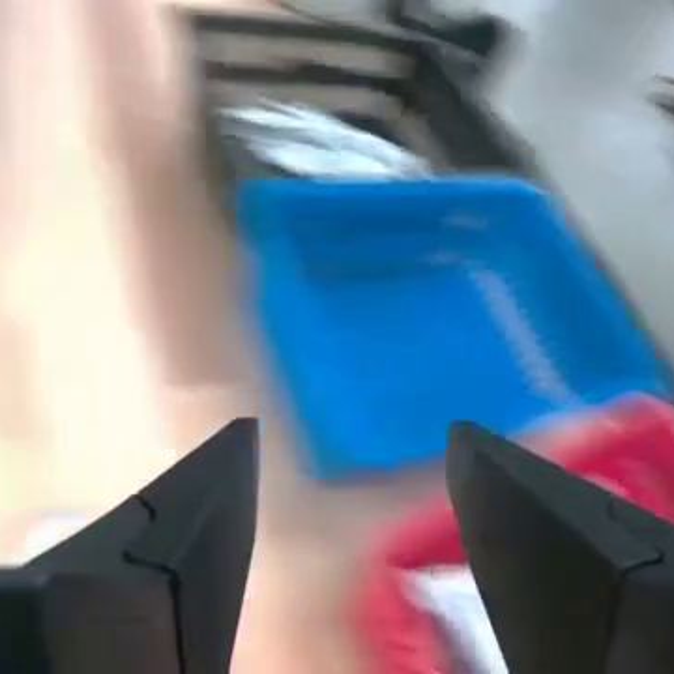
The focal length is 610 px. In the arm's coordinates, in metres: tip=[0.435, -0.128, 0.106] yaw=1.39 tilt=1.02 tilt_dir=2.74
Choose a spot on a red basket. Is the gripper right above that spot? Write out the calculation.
Red basket: pixel (665, 472)
Going straight down, the gripper lands at: (211, 593)
Gap right in the picture ≈ 0.171 m
Gap up in the picture ≈ 0.050 m
Picture right, in the arm's axes = (cos(yaw), sin(yaw)) = (cos(1.39), sin(1.39)) = (0.180, 0.984)
Picture up, in the arm's axes = (-sin(yaw), cos(yaw)) = (-0.984, 0.180)
Move = gap right * picture right + gap up * picture up = 0.171 * (0.180, 0.984) + 0.050 * (-0.984, 0.180) = (-0.018, 0.177) m
Target = tip + move = (0.435, -0.128) + (-0.018, 0.177) = (0.417, 0.049) m
Length of the move = sqrt((-0.018)^2 + 0.177^2) = 0.178 m
Lined up (within 0.02 m)? 0.178 >= 0.02, so no
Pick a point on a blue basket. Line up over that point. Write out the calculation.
Blue basket: pixel (418, 309)
Going straight down, the gripper lands at: (211, 593)
Gap right in the picture ≈ 0.091 m
Gap up in the picture ≈ 0.139 m
Picture right, in the arm's axes = (cos(yaw), sin(yaw)) = (cos(1.39), sin(1.39)) = (0.180, 0.984)
Picture up, in the arm's axes = (-sin(yaw), cos(yaw)) = (-0.984, 0.180)
Move = gap right * picture right + gap up * picture up = 0.091 * (0.180, 0.984) + 0.139 * (-0.984, 0.180) = (-0.120, 0.115) m
Target = tip + move = (0.435, -0.128) + (-0.120, 0.115) = (0.315, -0.013) m
Length of the move = sqrt((-0.120)^2 + 0.115^2) = 0.166 m
Lined up already (within 0.02 m)? 0.166 >= 0.02, so no
